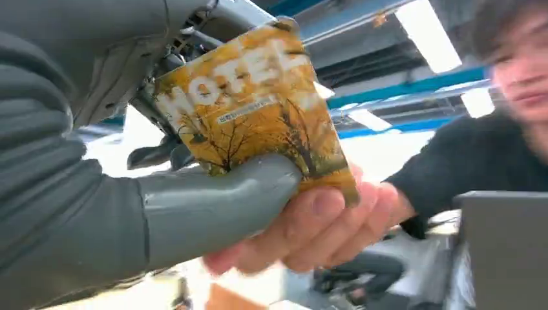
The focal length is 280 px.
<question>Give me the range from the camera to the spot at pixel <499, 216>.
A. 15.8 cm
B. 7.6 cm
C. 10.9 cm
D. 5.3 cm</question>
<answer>A</answer>
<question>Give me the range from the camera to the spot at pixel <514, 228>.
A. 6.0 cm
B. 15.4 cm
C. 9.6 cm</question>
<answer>B</answer>
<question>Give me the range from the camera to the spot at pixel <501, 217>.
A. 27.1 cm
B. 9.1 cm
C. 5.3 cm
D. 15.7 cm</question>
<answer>D</answer>
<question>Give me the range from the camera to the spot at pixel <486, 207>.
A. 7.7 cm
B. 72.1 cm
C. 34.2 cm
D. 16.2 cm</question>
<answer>D</answer>
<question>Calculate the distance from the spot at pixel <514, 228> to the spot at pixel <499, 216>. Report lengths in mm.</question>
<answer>9 mm.</answer>
